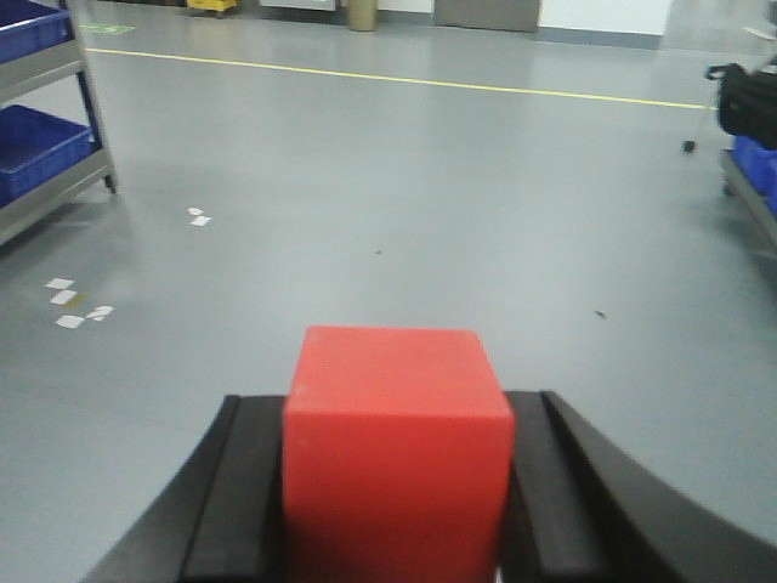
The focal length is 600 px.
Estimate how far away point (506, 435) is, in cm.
8.2
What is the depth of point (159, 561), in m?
0.073
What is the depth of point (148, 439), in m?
1.372
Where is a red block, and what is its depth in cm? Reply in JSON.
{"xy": [401, 424], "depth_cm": 8.1}
